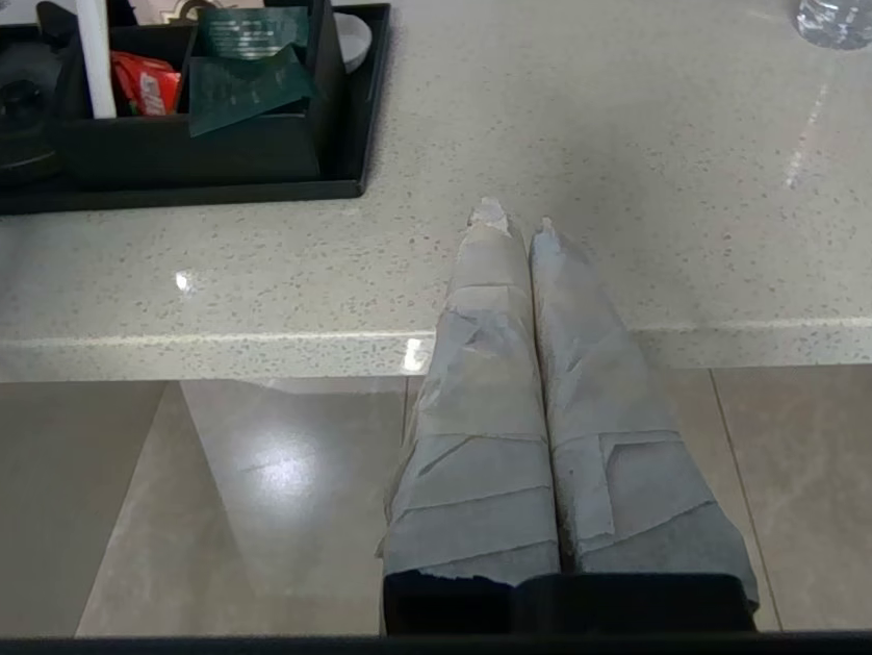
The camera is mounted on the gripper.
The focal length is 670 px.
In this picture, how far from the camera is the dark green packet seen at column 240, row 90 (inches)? 14.5 in
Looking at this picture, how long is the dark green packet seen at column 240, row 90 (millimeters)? 64 mm
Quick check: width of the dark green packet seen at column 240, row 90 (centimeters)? 3.2 cm
